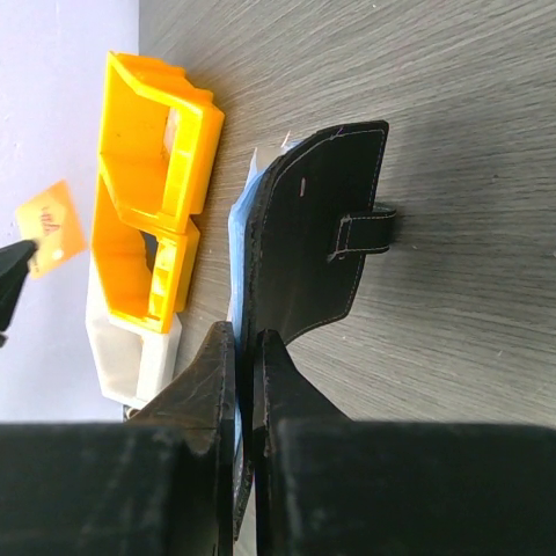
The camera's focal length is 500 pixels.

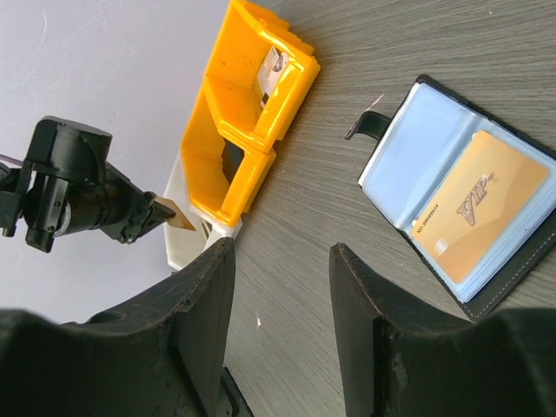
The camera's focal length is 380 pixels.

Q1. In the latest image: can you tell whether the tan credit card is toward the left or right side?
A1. Right

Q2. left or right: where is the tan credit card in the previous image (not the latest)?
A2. Left

